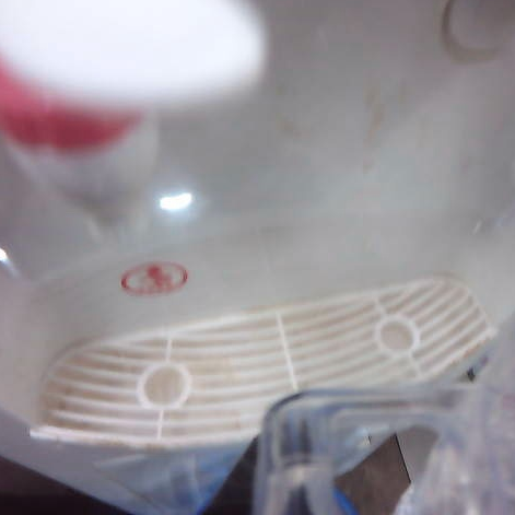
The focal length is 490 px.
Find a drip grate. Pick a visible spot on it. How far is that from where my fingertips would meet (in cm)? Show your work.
Where the fingertips would meet: pixel (271, 453), depth ≈ 9.5 cm
Drip grate: pixel (267, 357), depth ≈ 25.4 cm
Forward = object depth − fingertip depth = 25.4 − 9.5 = 15.9 cm
Right of the fingertips ≈ -1.8 cm
Down from the fingertips ≈ 1.5 cm
Distance = √(forward² + right² + down²) = √(15.9² + (-1.8)² + 1.5²) = 16.1 cm
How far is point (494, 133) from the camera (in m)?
0.183
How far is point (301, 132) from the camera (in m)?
0.158
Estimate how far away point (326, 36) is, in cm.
13.0
